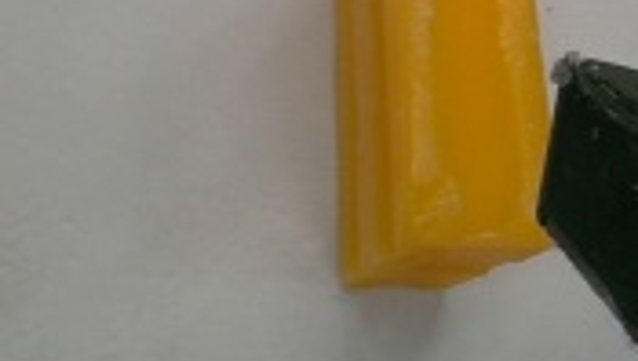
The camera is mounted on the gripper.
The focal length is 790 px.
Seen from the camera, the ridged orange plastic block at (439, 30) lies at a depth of 16 centimetres.
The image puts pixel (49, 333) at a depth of 20 centimetres.
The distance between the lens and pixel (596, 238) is 10 centimetres.
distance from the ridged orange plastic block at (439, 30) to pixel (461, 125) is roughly 2 centimetres
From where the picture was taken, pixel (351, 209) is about 20 centimetres away.
